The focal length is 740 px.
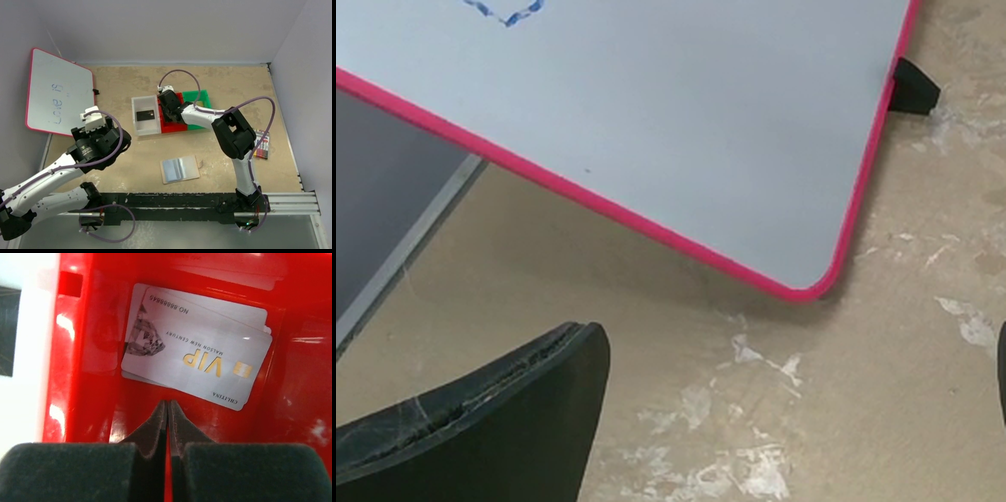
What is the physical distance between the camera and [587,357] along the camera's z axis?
0.143 m

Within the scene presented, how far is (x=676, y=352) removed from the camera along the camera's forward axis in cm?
37.6

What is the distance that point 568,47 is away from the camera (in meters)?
0.295

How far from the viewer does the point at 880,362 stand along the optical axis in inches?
13.52

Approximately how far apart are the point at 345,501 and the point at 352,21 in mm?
222

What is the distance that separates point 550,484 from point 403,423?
34 mm

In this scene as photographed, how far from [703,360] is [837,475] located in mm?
85

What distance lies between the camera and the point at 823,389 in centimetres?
34.7

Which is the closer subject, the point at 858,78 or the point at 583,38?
the point at 583,38

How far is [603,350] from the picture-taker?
15.8 centimetres

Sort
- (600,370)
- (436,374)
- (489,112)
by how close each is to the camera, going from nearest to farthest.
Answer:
(600,370) < (489,112) < (436,374)

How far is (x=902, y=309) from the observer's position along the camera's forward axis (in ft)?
1.145

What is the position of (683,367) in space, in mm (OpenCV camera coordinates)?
(8, 57, 373)

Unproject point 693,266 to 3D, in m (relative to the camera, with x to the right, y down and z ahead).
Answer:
(0.013, 0.008, 0.391)

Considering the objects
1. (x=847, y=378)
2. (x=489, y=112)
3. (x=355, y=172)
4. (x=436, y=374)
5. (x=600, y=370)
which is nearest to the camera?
(x=600, y=370)

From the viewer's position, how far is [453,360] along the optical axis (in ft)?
1.350

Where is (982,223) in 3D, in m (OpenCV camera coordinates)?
(0.158, -0.013, 0.352)

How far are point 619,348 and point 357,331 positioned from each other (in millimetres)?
161

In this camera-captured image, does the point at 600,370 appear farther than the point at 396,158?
No

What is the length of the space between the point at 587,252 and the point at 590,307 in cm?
3.1

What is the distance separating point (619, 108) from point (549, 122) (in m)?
0.029

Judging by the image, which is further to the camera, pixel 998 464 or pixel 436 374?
pixel 436 374

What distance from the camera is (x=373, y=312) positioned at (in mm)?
458
